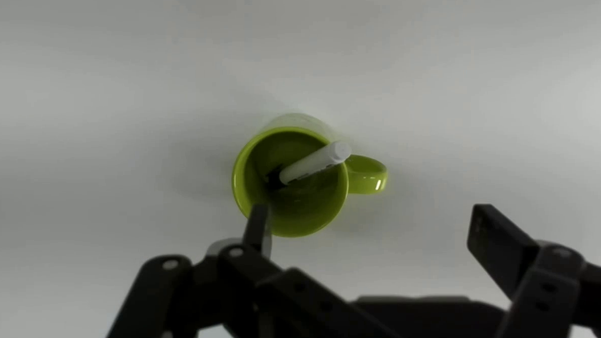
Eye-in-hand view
Looking at this photo, is pixel [482, 16] farther from the camera than pixel [233, 205]? True or false? false
How far from the camera would you say pixel [76, 222] is? Measure in millimeters. 396 mm
Depth estimate for pixel [423, 142], please. Measure in millimeters. 358 mm
For this image, determine the depth of pixel [217, 113]. Measure in millimeters. 359 mm
Depth to pixel [110, 62], please. Measure in millimeters. 350 mm
